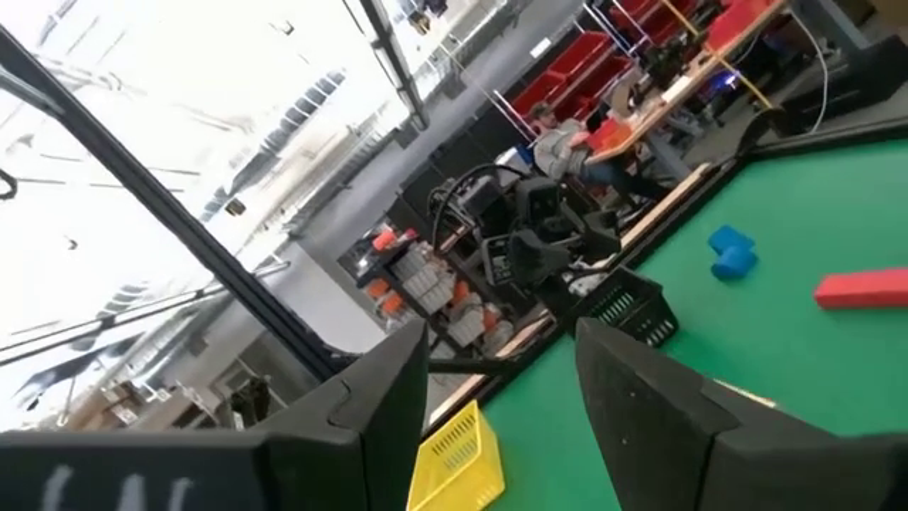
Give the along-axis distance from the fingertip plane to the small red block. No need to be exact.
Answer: About 202 mm
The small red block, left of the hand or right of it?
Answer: Right
